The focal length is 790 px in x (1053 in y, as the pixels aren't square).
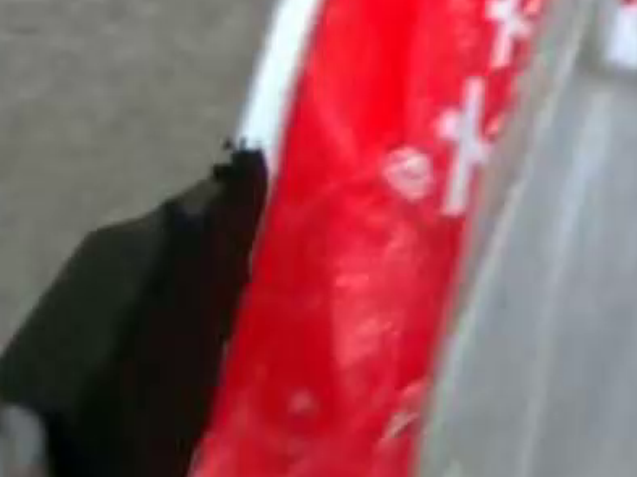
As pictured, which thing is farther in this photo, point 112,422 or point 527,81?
point 527,81

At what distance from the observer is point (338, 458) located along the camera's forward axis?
0.523 ft

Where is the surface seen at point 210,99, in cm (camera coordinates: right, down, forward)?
(-2.2, -2.3, 18.1)

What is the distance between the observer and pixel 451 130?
0.159 m

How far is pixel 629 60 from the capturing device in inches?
6.00

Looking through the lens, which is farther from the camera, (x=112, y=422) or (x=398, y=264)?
(x=398, y=264)

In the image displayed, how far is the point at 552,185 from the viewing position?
0.150m

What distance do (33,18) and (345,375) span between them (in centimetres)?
9.3

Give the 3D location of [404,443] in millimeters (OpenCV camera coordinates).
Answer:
(18, 30, 156)

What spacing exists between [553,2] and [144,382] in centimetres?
10.2

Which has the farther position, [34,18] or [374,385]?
[34,18]

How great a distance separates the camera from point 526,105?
15.3cm

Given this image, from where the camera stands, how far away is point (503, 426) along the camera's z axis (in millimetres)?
149

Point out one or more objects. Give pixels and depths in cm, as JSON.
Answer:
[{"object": "wrapper", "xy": [356, 259], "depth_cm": 16.0}]

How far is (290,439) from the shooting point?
0.529ft

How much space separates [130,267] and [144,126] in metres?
0.085

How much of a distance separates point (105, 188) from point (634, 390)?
11.7 centimetres

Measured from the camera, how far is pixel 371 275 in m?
0.159
